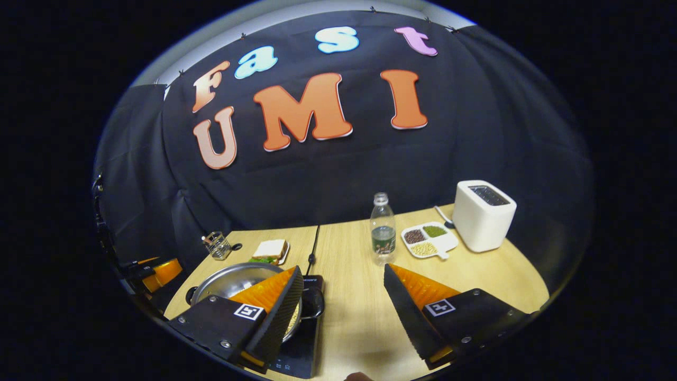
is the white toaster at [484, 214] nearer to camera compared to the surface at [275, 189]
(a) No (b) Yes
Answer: (b)
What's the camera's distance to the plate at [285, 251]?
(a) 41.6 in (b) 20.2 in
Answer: (b)
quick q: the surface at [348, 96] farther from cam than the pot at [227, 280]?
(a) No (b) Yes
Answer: (b)
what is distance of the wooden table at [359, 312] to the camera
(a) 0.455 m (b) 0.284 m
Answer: (b)
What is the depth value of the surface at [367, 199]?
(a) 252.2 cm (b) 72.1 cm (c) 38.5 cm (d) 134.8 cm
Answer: (b)
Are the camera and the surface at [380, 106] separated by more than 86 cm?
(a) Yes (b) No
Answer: (b)
